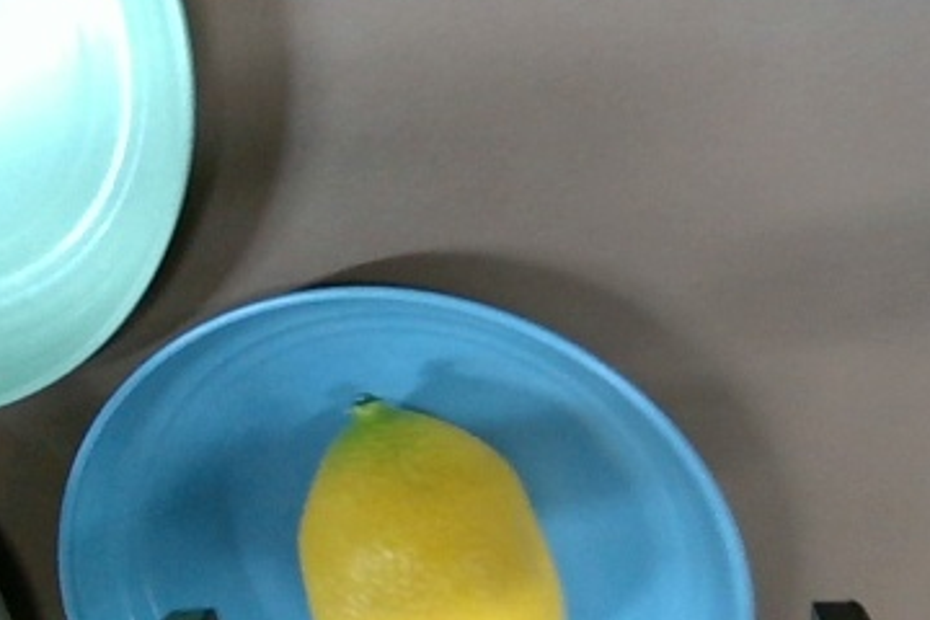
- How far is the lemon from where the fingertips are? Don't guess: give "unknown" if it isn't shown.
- It's 3.0 in.
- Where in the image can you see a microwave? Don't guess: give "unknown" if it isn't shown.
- unknown
